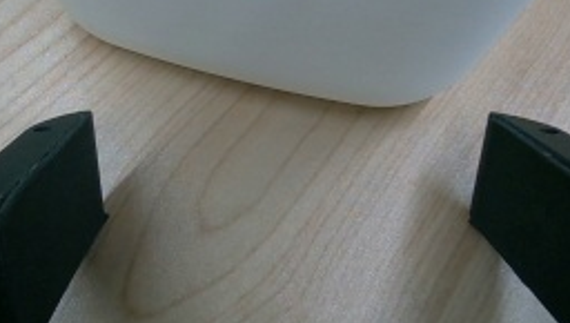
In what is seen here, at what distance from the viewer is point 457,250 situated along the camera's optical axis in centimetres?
10.2

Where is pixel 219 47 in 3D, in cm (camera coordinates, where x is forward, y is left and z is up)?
(10.0, 1.4, 2.4)

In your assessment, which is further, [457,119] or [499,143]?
[457,119]

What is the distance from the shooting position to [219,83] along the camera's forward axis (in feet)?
0.376

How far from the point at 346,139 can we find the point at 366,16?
0.111 ft

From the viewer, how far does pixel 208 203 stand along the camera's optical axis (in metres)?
0.103

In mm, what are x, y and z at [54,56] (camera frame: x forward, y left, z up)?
(115, 57, 26)

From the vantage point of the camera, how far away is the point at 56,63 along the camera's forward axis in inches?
4.49

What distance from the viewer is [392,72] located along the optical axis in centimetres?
9.6

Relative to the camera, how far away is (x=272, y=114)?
11.2 centimetres

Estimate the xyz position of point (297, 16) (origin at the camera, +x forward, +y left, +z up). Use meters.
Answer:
(0.087, -0.002, 0.026)

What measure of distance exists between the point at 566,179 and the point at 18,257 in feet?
0.254

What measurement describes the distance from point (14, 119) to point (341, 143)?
0.249 feet

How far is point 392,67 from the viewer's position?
9.5 cm

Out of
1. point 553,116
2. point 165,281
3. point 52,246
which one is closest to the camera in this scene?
point 52,246

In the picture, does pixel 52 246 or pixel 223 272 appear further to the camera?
pixel 223 272

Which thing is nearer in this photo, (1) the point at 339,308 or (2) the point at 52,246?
(2) the point at 52,246

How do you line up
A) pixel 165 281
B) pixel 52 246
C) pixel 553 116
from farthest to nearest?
1. pixel 553 116
2. pixel 165 281
3. pixel 52 246

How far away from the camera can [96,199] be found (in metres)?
0.094

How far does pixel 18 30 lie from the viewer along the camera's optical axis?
0.117 metres

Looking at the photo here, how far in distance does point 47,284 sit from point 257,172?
1.92 inches

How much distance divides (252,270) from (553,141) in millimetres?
58
